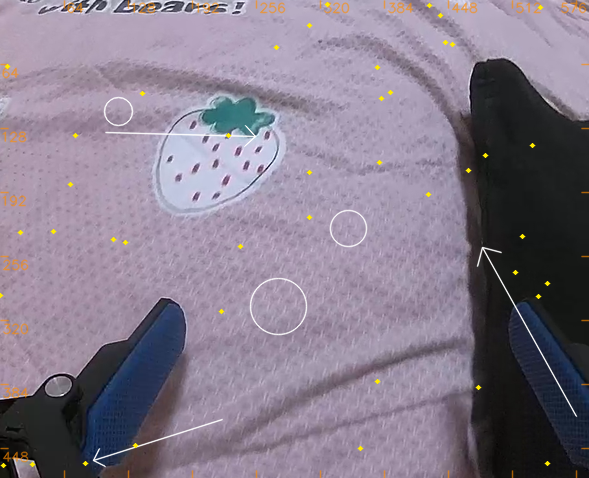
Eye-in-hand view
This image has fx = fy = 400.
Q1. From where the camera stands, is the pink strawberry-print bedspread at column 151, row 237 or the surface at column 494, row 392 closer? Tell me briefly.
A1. Should be the surface at column 494, row 392.

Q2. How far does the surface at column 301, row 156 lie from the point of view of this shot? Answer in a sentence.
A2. I'd estimate 18.7 cm.

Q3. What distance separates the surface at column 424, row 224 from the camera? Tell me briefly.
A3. 17.1 cm from the camera.

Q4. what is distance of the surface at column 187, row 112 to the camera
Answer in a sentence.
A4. I'd estimate 19.4 cm.

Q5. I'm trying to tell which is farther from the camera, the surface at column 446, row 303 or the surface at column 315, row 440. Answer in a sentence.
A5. The surface at column 446, row 303 is the farther one.

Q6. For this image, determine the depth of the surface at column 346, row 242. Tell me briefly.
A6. Roughly 16.3 cm.

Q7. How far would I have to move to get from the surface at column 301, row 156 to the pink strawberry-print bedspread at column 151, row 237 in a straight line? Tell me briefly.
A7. Around 7.9 cm.

